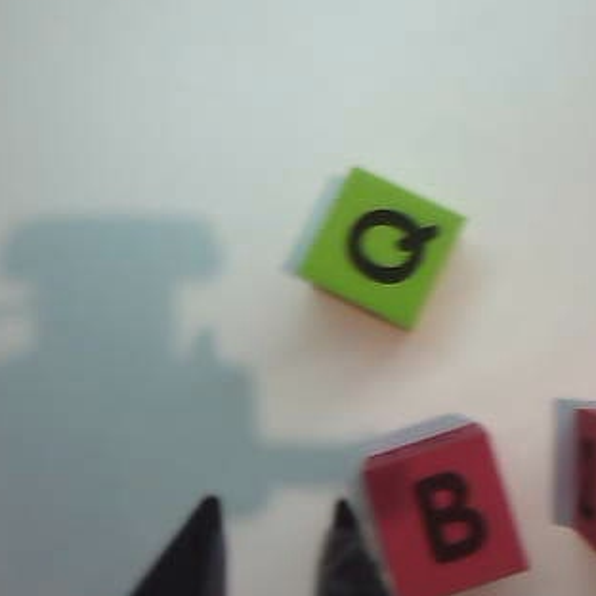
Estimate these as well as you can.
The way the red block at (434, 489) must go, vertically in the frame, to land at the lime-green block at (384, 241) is up.
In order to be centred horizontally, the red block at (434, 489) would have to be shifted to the left.
